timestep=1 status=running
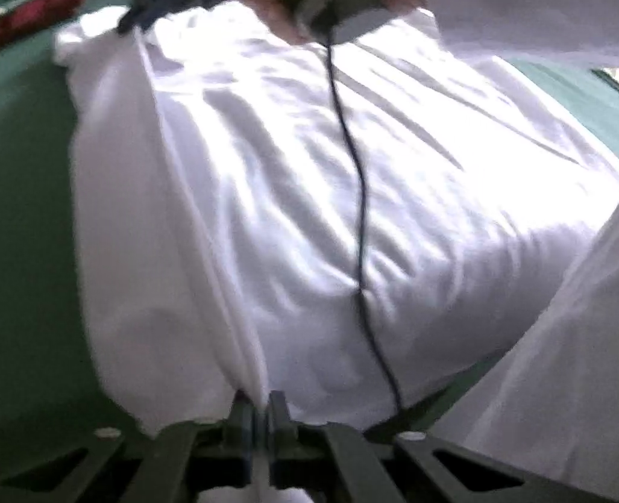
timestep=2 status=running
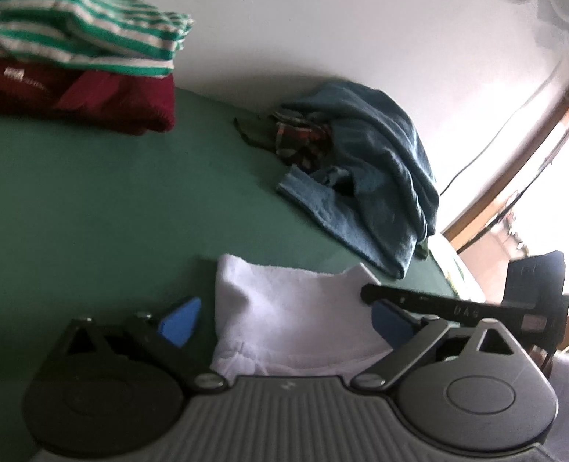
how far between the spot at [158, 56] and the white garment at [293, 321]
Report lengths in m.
0.247
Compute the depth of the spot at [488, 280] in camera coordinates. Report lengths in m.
1.964
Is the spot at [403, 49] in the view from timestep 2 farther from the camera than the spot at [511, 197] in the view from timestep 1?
Yes.
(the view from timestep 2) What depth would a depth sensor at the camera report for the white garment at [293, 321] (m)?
0.176
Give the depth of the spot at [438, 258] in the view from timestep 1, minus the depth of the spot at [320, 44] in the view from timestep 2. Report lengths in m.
-0.181
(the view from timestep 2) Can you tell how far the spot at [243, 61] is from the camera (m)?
0.381
